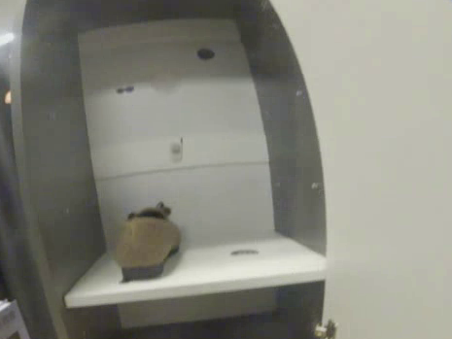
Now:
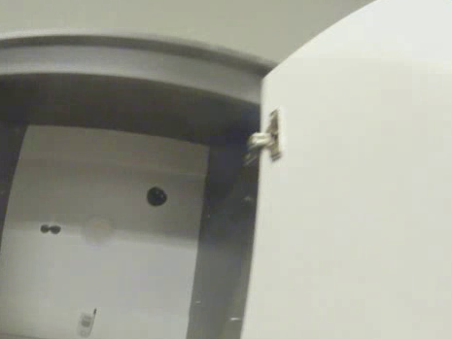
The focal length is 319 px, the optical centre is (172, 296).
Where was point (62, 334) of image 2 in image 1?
[157, 165]
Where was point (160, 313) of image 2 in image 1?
[240, 137]
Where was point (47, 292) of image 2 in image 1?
[135, 138]
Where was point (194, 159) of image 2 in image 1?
[225, 25]
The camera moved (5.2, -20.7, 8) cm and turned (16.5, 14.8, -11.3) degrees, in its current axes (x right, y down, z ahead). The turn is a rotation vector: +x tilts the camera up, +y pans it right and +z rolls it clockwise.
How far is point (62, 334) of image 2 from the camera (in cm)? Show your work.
Match in image 1: (157, 165)
Lens distortion: too large to triangulate
Estimated depth ≈ 54.7 cm
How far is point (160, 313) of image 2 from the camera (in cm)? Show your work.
Match in image 1: (240, 137)
Lens distortion: too large to triangulate
Estimated depth ≈ 57.6 cm
